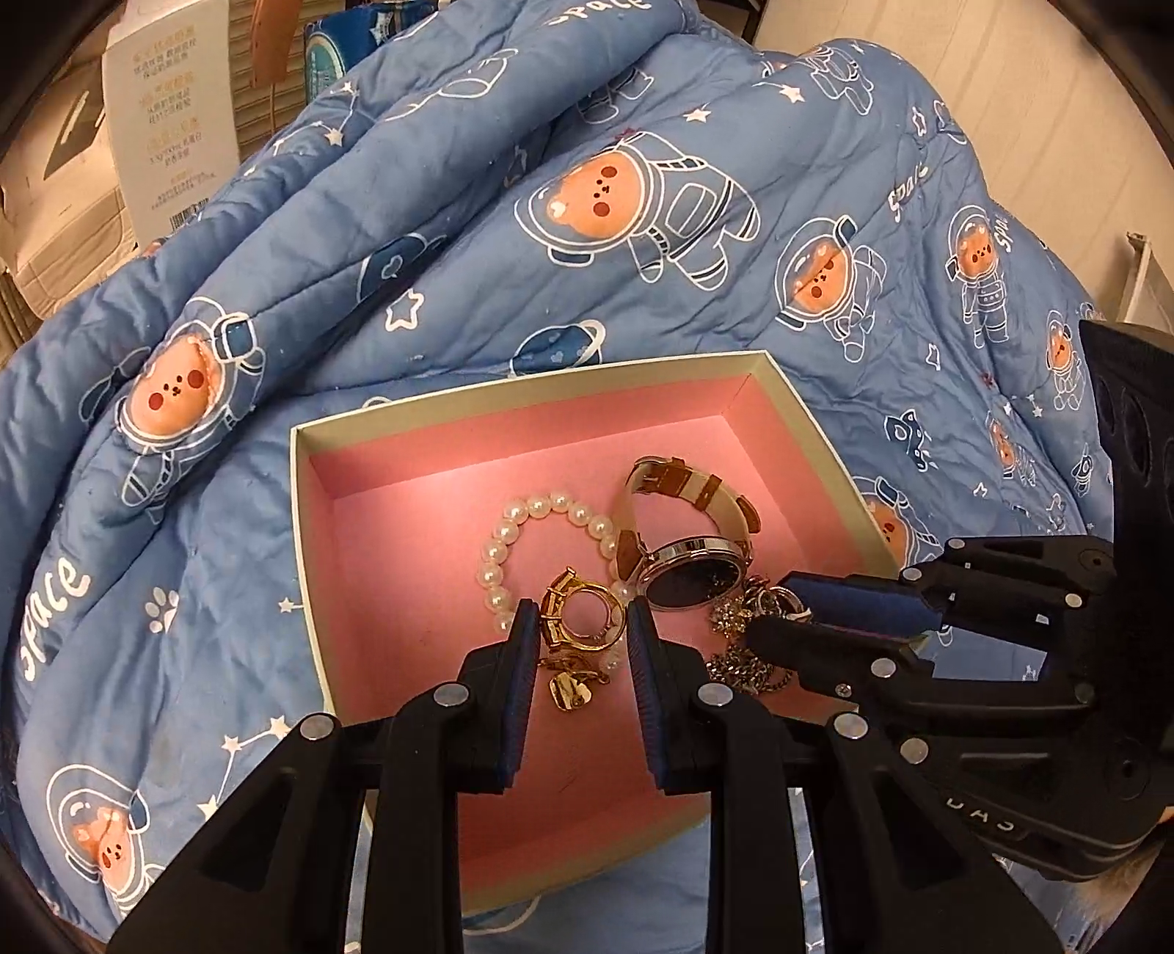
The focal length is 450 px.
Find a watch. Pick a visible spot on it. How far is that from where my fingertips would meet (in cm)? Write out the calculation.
Where the fingertips would meet: pixel (585, 611), depth ≈ 13.1 cm
Watch: pixel (687, 574), depth ≈ 15.1 cm
Forward = object depth - fingertip depth = 15.1 - 13.1 = 2.0 cm
Right of the fingertips ≈ 3.5 cm
Down from the fingertips ≈ -0.7 cm
Total distance = √(forward² + right² + down²) = √(2.0² + 3.5² + (-0.7)²) = 4.1 cm
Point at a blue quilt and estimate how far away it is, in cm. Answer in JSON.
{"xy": [532, 187], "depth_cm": 18.1}
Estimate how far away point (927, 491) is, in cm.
24.2
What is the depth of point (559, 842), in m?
0.115
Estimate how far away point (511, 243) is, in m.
0.174
